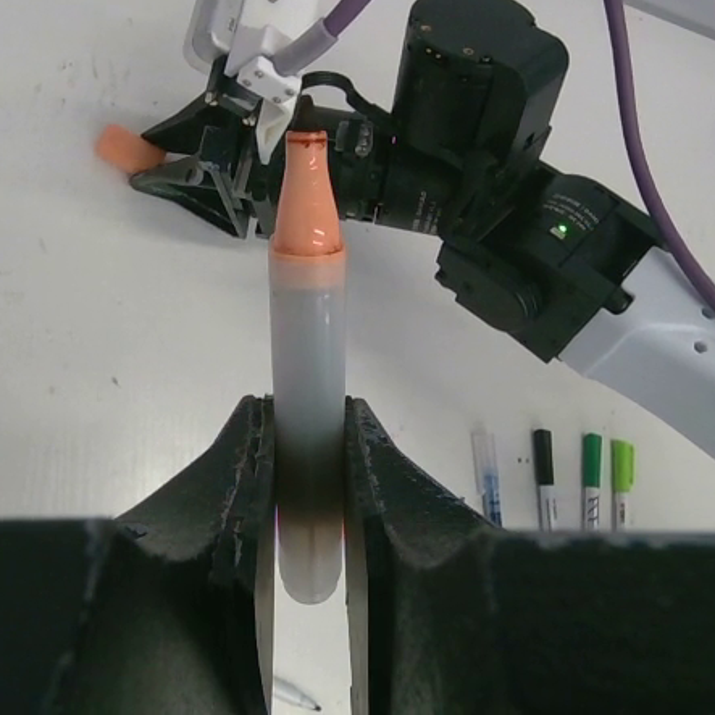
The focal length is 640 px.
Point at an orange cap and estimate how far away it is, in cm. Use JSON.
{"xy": [307, 231], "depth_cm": 10.9}
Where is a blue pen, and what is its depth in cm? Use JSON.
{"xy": [483, 444], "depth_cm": 46.2}
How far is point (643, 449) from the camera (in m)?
0.52
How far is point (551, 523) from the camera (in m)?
0.46
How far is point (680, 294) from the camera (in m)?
0.29
